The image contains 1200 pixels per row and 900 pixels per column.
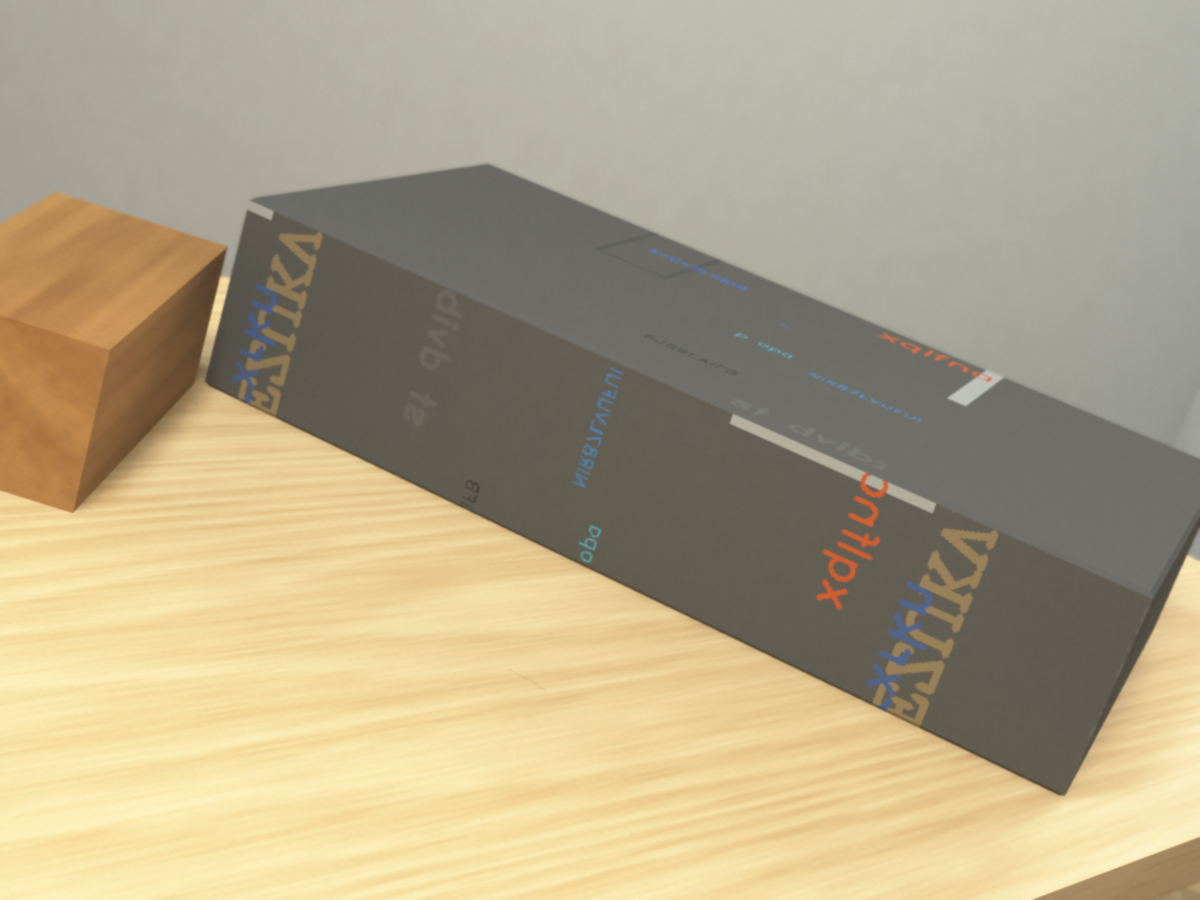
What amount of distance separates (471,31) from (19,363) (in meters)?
3.489

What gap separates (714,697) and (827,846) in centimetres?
3.7

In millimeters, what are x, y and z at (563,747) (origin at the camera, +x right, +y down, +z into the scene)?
(-5, 40, 261)

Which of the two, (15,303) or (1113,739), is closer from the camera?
(15,303)

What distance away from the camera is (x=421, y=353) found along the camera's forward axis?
32.2 cm

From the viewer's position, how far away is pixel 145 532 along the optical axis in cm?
28.2

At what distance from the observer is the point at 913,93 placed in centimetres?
412.0

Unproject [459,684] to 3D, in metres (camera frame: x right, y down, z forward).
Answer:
(-0.020, 0.033, 0.268)

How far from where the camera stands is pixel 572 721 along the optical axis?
0.880 ft

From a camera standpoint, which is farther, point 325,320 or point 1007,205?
point 1007,205

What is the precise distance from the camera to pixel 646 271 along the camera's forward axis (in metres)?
0.364

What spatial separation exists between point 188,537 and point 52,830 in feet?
0.264

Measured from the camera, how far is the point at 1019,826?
28.0cm

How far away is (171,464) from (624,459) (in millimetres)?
72

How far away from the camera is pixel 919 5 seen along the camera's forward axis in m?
4.030

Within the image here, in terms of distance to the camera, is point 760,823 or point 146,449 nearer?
point 760,823

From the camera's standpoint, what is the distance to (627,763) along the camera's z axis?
26.2 centimetres

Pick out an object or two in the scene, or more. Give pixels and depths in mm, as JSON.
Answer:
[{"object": "box", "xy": [722, 448], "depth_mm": 303}]
